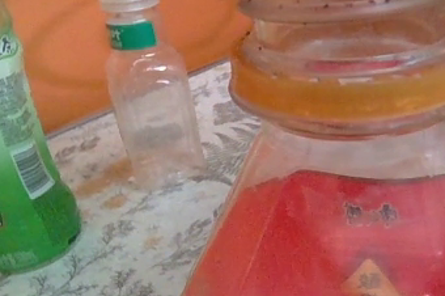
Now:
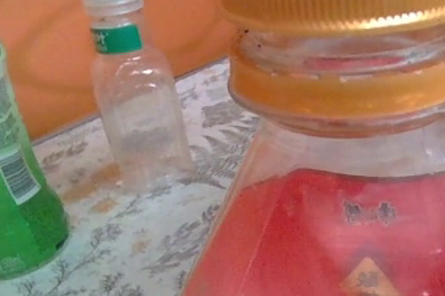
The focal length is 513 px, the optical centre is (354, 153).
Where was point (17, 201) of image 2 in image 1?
[31, 195]
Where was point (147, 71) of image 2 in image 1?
[160, 67]
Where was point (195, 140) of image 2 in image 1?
[207, 137]
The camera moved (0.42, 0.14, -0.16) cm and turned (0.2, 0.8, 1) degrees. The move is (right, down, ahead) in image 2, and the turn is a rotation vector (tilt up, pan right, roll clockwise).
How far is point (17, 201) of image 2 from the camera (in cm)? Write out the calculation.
In image 1: (31, 195)
Lens distortion: small
With the camera's turn undone = (31, 195) rotated by (-0.2, -0.8, -1) degrees = (22, 203)
Parallax in x = 22 − 17 = 5 px, too small to triangulate
Depth ≈ 31.8 cm
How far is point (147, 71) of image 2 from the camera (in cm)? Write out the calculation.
In image 1: (160, 67)
Lens distortion: small
With the camera's turn undone = (160, 67) rotated by (-0.2, -0.8, -1) degrees = (150, 72)
Parallax in x = 150 − 147 = 3 px, too small to triangulate
Depth ≈ 38.6 cm
